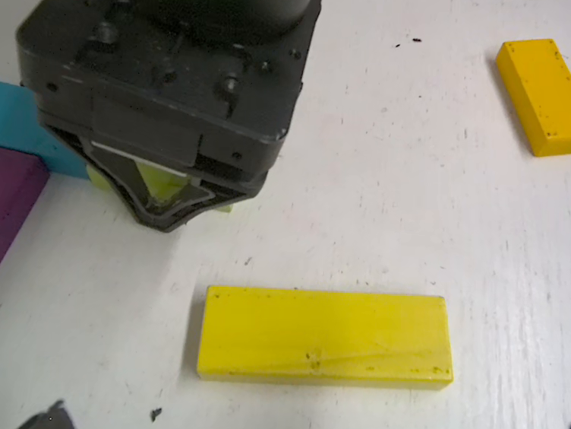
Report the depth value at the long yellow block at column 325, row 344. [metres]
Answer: About 0.182 metres
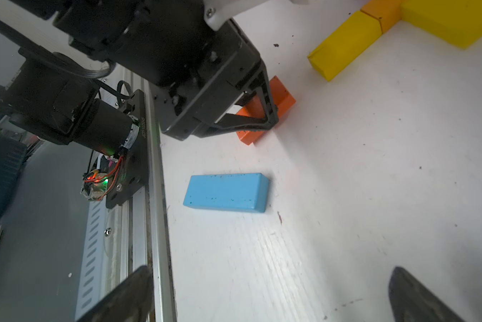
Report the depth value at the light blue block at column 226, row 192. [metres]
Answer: About 0.213 metres
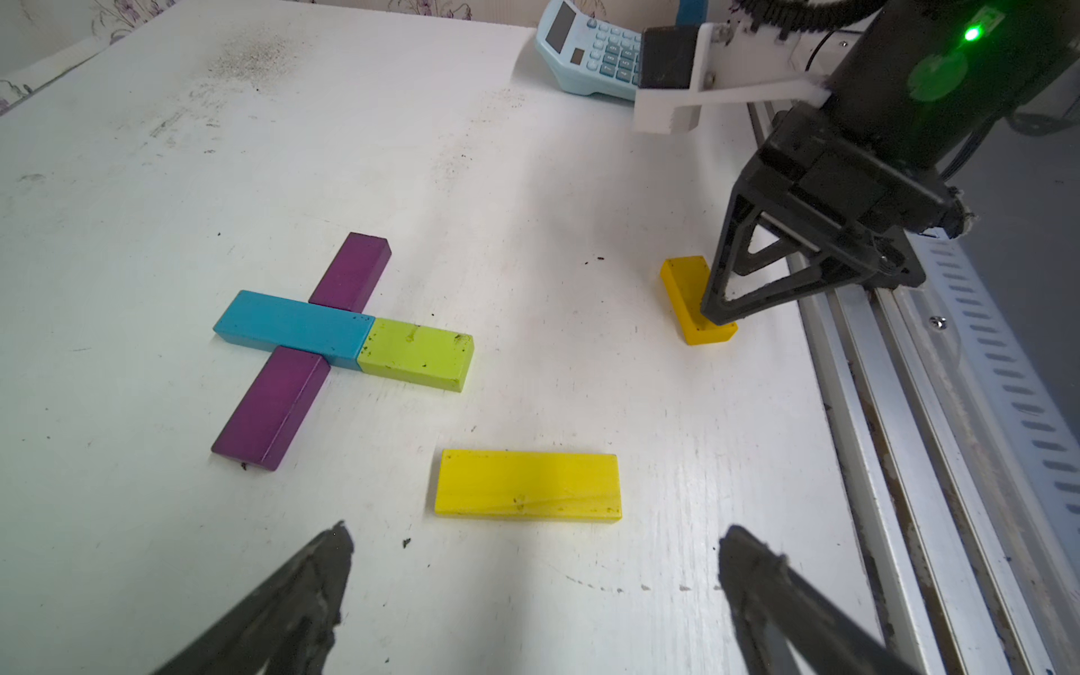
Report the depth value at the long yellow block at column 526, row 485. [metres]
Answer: About 0.187 metres
